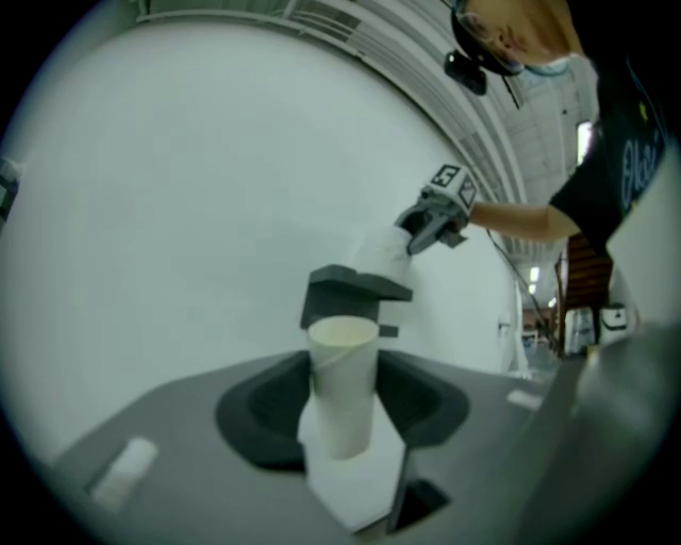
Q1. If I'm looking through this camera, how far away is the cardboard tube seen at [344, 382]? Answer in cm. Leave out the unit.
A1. 7.9

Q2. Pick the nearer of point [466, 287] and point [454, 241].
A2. point [454, 241]

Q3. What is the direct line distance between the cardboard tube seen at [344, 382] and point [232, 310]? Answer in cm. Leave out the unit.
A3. 20.3

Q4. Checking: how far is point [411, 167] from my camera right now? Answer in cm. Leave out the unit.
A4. 54.6

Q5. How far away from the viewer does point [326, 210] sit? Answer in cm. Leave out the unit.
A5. 31.0

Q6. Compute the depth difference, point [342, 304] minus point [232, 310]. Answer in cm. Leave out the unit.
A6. 9.0

